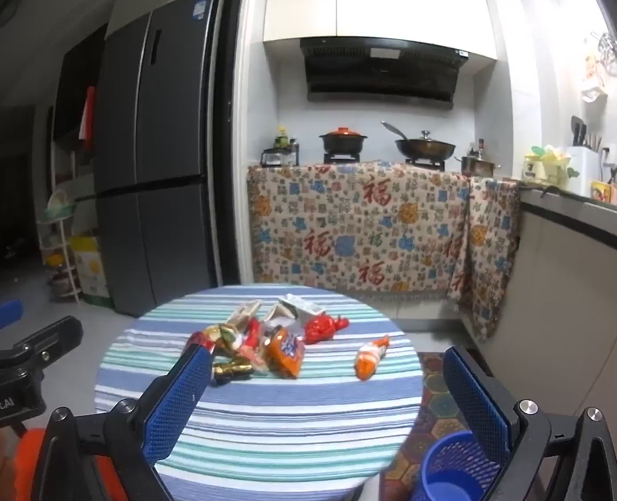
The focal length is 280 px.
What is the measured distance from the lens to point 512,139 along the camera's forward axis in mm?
947

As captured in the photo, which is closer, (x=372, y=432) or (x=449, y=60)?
(x=372, y=432)

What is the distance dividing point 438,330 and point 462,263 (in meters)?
0.43

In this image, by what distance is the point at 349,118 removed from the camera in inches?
56.14

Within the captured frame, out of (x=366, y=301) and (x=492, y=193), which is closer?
(x=492, y=193)

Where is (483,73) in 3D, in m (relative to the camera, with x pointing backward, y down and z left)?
(-1.089, -1.061, -0.983)

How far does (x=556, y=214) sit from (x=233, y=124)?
1.12 m

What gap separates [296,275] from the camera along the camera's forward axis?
117.6 centimetres

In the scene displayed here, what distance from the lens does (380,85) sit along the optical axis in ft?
4.08

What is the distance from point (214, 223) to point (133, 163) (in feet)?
1.82

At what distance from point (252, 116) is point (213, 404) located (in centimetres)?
107.9

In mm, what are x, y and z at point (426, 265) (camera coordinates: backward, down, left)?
(-1087, 62, -503)

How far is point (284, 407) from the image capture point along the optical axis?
0.36 metres

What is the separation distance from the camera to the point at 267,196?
1085mm

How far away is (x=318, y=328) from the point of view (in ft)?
1.71

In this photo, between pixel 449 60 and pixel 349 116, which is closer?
pixel 449 60

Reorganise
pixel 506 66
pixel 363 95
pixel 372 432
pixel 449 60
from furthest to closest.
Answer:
pixel 363 95 > pixel 449 60 > pixel 506 66 > pixel 372 432

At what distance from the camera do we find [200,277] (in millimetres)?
1179

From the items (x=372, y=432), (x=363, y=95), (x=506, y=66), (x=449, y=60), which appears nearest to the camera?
(x=372, y=432)

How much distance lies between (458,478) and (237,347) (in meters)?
0.68

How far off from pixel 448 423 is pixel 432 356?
0.39 metres

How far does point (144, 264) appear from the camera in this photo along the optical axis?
1207mm

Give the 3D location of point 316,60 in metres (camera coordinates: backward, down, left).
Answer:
(-1.185, -1.007, -0.026)
